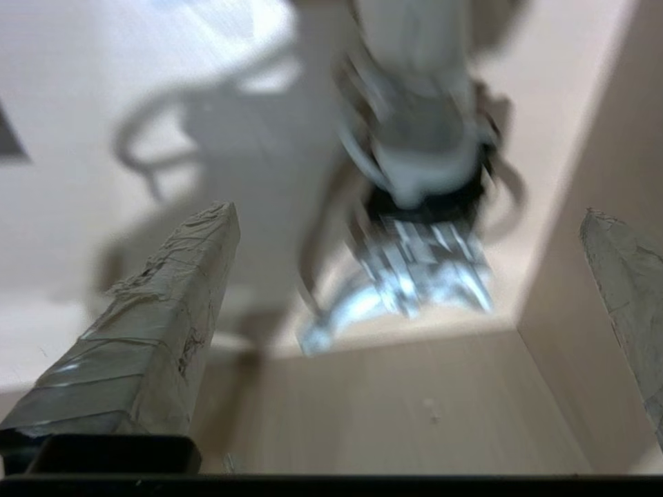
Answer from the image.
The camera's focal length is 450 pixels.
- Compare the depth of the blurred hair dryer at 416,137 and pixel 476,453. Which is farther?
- Pixel 476,453.
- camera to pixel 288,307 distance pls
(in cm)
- Approximately 25.8 centimeters.
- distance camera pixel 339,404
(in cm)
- Approximately 25.5 centimeters.
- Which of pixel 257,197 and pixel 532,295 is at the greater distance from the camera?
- Pixel 532,295.
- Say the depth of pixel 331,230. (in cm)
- Approximately 22.7 centimeters.
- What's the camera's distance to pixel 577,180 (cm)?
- Approximately 21.4 centimeters.
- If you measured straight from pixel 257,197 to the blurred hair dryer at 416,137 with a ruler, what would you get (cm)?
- Approximately 8.7 centimeters.
